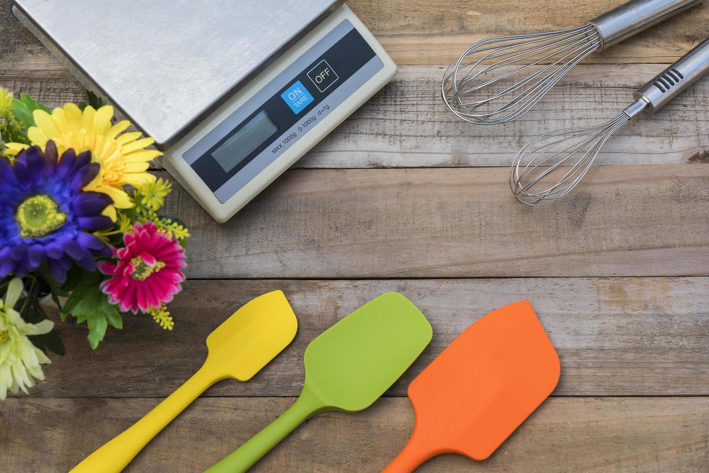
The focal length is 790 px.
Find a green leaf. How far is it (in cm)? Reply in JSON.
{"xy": [92, 308], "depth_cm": 47.2}
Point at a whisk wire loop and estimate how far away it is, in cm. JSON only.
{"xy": [519, 81], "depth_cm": 63.1}
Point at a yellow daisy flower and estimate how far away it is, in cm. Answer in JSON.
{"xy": [101, 147], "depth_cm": 44.6}
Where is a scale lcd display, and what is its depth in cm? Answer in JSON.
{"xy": [244, 141], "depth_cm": 57.5}
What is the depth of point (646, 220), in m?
0.60
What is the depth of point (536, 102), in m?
0.63
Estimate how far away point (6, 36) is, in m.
0.64
